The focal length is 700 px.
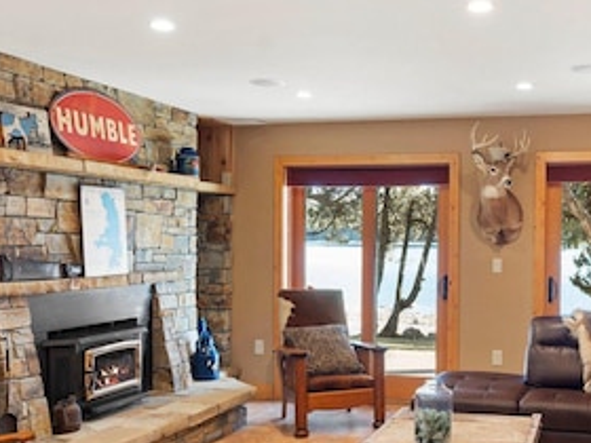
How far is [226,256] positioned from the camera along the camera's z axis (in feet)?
21.3

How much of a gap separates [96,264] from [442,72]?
8.33ft

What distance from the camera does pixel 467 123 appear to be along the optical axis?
5615 millimetres

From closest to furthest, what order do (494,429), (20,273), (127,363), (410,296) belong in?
(494,429) → (20,273) → (127,363) → (410,296)

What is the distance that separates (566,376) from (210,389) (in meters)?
2.64

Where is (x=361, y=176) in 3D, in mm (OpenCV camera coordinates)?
(586, -388, 6020)

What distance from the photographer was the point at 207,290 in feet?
21.4

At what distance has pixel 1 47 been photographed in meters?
4.20

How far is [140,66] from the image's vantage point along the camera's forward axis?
4.48m

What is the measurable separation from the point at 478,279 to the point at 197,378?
242 centimetres

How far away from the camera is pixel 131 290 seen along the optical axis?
17.1 feet

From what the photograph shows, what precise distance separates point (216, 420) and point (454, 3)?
11.2ft

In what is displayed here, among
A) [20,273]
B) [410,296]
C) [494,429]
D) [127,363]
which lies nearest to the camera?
[494,429]

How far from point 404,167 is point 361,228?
2.39ft

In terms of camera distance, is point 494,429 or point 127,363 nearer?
point 494,429

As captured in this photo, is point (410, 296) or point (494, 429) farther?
point (410, 296)

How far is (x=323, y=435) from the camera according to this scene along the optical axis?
5062mm

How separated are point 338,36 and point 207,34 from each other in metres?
0.66

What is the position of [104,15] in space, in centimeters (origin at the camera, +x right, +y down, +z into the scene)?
(-84, -94, 350)

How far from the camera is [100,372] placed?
189 inches

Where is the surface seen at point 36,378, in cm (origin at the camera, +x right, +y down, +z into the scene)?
(-142, 90, 425)

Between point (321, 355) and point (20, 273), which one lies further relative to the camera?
point (321, 355)

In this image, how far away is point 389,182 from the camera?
19.4 ft
